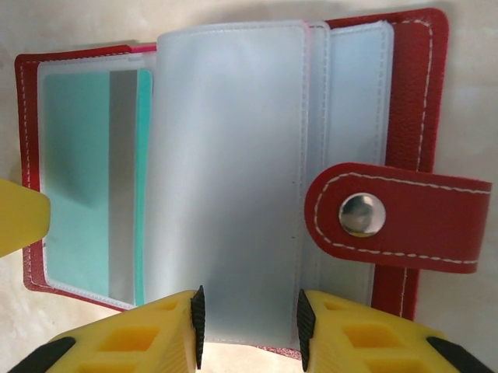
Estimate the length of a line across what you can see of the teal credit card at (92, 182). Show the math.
True size ≈ 8.5 cm
Endpoints: (89, 292), (97, 72)
Apparent size = sqrt((97 - 89)^2 + (292 - 72)^2) = 220 px
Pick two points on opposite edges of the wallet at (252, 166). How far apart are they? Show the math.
True size ≈ 9.4 cm
Endpoints: (241, 22), (266, 345)
Apparent size = sqrt((266 - 241)^2 + (345 - 22)^2) = 324 px
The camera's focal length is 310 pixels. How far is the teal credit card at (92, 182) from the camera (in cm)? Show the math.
Depth = focal length * true size / apparent size = 310 * 8.5 / 220 = 12.0 cm
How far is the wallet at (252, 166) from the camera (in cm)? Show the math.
Depth = focal length * true size / apparent size = 310 * 9.4 / 324 = 9.0 cm
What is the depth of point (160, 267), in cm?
10.2
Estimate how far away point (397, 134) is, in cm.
8.2
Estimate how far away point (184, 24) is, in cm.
10.7
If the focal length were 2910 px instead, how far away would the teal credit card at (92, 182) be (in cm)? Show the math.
Depth = focal length * true size / apparent size = 2910 * 8.5 / 220 = 112.4 cm
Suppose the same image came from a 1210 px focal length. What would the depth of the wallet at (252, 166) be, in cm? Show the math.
Depth = focal length * true size / apparent size = 1210 * 9.4 / 324 = 35.1 cm
